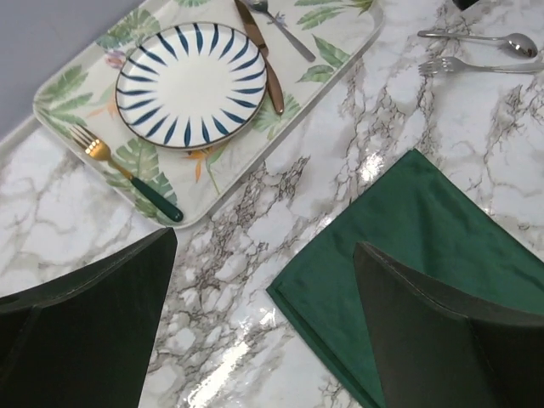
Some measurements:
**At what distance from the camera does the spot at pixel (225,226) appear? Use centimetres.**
39.5 cm

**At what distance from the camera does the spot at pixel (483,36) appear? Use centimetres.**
46.6 cm

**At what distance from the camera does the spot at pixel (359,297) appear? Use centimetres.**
36.0 cm

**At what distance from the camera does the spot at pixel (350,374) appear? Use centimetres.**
33.5 cm

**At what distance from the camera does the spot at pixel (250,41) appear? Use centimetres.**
45.4 cm

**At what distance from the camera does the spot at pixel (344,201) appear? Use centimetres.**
40.0 cm

